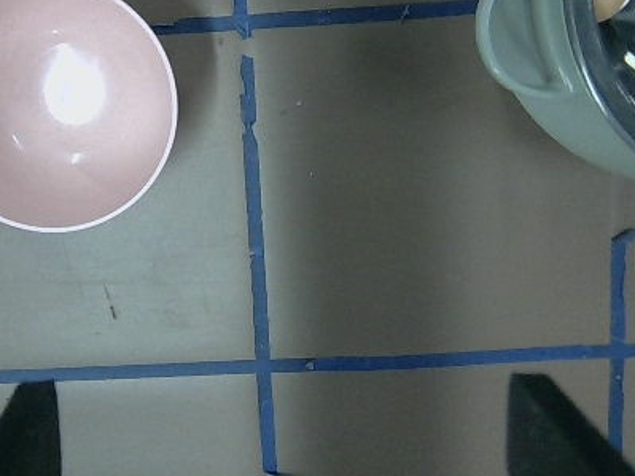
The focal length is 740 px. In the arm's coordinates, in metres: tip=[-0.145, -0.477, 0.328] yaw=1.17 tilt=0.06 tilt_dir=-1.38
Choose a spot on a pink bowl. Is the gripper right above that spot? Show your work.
Pink bowl: pixel (48, 97)
Where the gripper would land: (265, 149)
Gap right in the picture ≈ -0.141 m
Gap up in the picture ≈ 0.036 m
Picture right, in the arm's axes = (cos(yaw), sin(yaw)) = (cos(1.17), sin(1.17)) = (0.390, 0.921)
Picture up, in the arm's axes = (-sin(yaw), cos(yaw)) = (-0.921, 0.390)
Move = gap right × picture right + gap up × picture up = -0.141 × (0.390, 0.921) + 0.036 × (-0.921, 0.390) = (-0.088, -0.116) m
Goal = tip + move = (-0.145, -0.477) + (-0.088, -0.116) = (-0.233, -0.593) m
Length of the move = √((-0.088)² + (-0.116)²) = 0.146 m
Lined up (within 0.02 m)? 0.146 ≥ 0.02, so no
